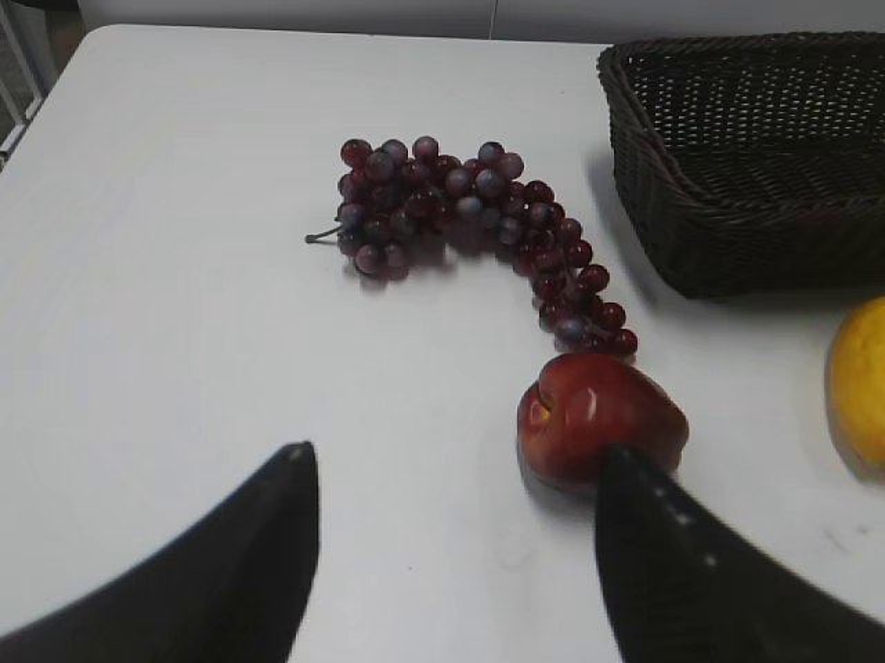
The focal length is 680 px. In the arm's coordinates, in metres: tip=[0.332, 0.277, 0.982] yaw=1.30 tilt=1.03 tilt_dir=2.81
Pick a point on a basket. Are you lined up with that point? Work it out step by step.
Basket: at (754, 207)
Spot straight below the gripper: below the image
Gap right in the image ≈ 0.180 m
Gap up in the image ≈ 0.231 m
Image right, in the arm's axes = (cos(yaw), sin(yaw)) = (cos(1.30), sin(1.30)) = (0.267, 0.964)
Image up, in the arm's axes = (-sin(yaw), cos(yaw)) = (-0.964, 0.267)
Move = gap right × image right + gap up × image up = 0.180 × (0.267, 0.964) + 0.231 × (-0.964, 0.267) = (-0.175, 0.235) m
Target = tip + move = (0.332, 0.277) + (-0.175, 0.235) = (0.157, 0.512) m
Length of the move = √((-0.175)² + 0.235²) = 0.293 m
Lined up (within 0.02 m)? 0.293 ≥ 0.02, so no
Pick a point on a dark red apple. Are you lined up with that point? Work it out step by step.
Dark red apple: at (602, 416)
Spot straight below the gripper: below the image
Gap right in the image ≈ 0.089 m
Gap up in the image ≈ 0.114 m
Image right, in the arm's axes = (cos(yaw), sin(yaw)) = (cos(1.30), sin(1.30)) = (0.267, 0.964)
Image up, in the arm's axes = (-sin(yaw), cos(yaw)) = (-0.964, 0.267)
Move = gap right × image right + gap up × image up = 0.089 × (0.267, 0.964) + 0.114 × (-0.964, 0.267) = (-0.086, 0.116) m
Target = tip + move = (0.332, 0.277) + (-0.086, 0.116) = (0.246, 0.393) m
Length of the move = √((-0.086)² + 0.116²) = 0.144 m
Lined up (within 0.02 m)? 0.144 ≥ 0.02, so no
